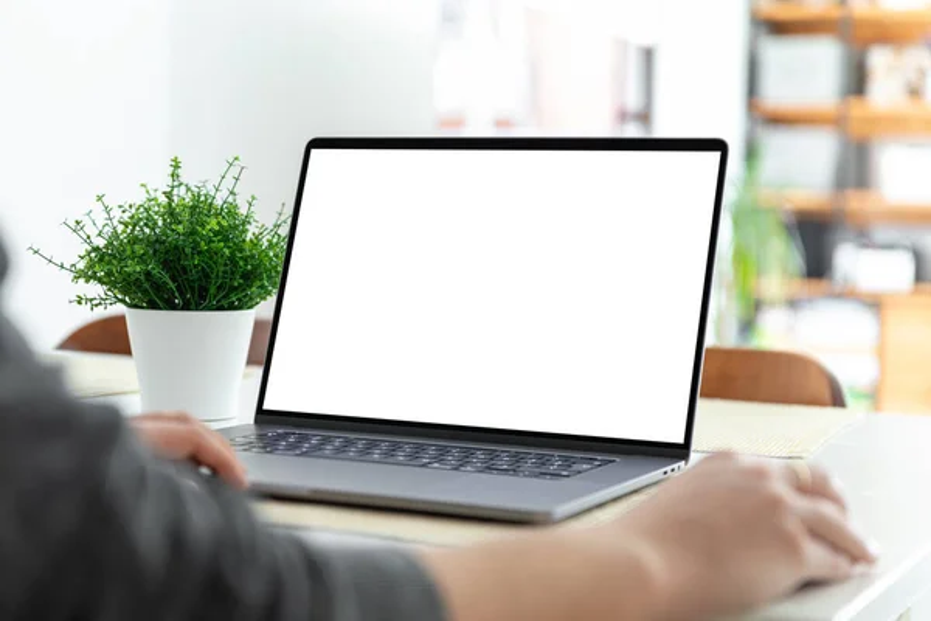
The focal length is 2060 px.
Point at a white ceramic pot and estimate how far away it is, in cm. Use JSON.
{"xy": [191, 359], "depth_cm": 180.4}
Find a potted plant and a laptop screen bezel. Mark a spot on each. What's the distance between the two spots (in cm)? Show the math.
Potted plant: at (182, 284), depth ≈ 181.9 cm
Laptop screen bezel: at (498, 432), depth ≈ 169.4 cm
Gap in the image plane ≈ 30.3 cm
Depth gap = 181.9 − 169.4 = 12.5 cm
Straight-line distance = √(gap in the image plane² + depth gap²) = √(30.3² + 12.5²) = 32.8 cm
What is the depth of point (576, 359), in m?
1.689
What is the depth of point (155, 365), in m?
1.806
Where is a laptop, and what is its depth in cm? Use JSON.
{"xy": [486, 325], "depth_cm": 173.4}
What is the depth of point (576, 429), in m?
1.672
